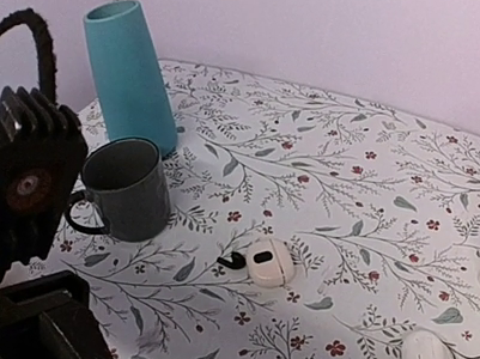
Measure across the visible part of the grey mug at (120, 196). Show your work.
Actual size ≈ 11.3 cm
Endpoints: (113, 236), (131, 138)
Size in pixels = √((131 − 113)² + (236 − 138)²) = 100 px
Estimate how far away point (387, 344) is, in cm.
36.2
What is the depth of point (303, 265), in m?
0.426
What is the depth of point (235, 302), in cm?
39.6
